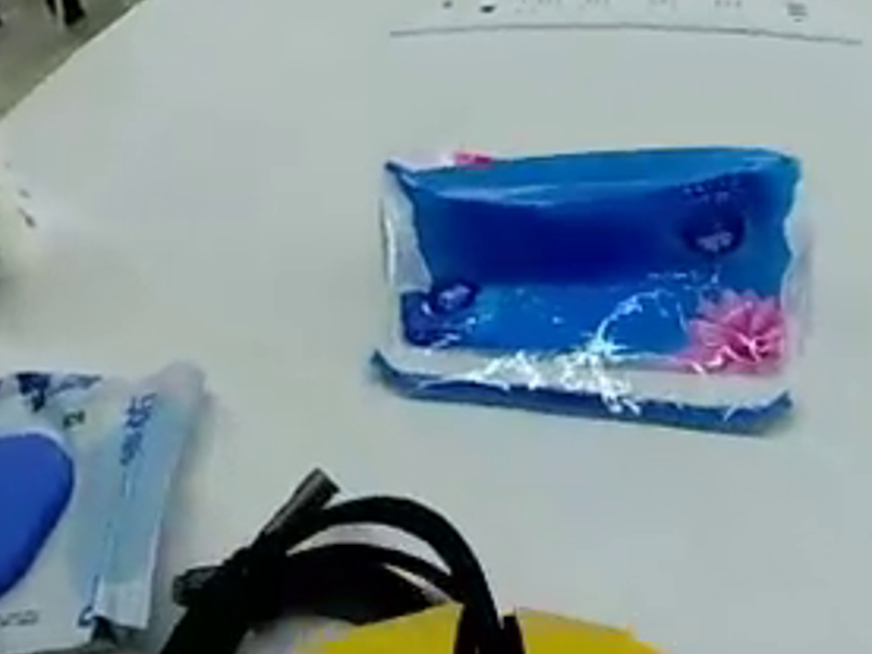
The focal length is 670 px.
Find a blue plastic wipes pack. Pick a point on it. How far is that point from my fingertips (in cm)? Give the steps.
Where the fingertips would meet: pixel (541, 601), depth ~ 12.8 cm
Blue plastic wipes pack: pixel (618, 284), depth ~ 20.3 cm
Forward = object depth - fingertip depth = 20.3 - 12.8 = 7.5 cm
Right of the fingertips ~ 3.0 cm
Down from the fingertips ~ -6.9 cm
Distance = sqrt(forward**2 + right**2 + down**2) = sqrt(7.5**2 + 3.0**2 + (-6.9)**2) = 10.6 cm
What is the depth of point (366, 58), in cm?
37.5
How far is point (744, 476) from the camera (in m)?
0.164
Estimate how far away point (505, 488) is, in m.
0.176
